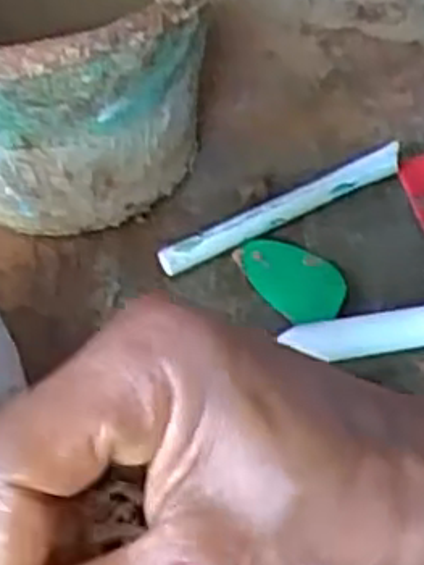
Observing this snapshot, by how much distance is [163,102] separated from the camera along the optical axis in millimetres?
605

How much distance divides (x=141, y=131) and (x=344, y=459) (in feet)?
1.355

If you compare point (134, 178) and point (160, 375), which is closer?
point (160, 375)

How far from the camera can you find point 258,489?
0.714 ft

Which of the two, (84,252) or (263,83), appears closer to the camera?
(84,252)

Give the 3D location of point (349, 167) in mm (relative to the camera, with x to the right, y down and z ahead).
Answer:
(87, -73, 650)

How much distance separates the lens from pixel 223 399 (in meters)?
0.220

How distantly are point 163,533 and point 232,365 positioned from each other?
1.53 inches

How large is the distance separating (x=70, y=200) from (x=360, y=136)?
20.1 cm

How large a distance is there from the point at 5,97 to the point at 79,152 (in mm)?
62

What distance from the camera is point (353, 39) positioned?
0.773 metres

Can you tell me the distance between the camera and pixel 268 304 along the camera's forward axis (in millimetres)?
601

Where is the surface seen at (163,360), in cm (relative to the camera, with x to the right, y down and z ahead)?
(-1.0, 1.7, 22.0)

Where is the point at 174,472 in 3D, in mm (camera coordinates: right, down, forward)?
(-8, 41, 222)

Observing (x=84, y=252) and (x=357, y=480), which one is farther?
(x=84, y=252)

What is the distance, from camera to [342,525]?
221mm

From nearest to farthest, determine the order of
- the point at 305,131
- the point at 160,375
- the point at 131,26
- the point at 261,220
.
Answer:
the point at 160,375 < the point at 131,26 < the point at 261,220 < the point at 305,131

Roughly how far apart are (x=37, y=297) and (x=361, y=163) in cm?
21.8

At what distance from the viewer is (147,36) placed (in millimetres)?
532

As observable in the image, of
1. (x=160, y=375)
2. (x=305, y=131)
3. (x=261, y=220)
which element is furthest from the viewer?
(x=305, y=131)

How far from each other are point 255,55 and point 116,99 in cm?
22.3

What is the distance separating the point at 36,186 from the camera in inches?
24.47

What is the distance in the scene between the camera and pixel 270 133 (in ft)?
2.373
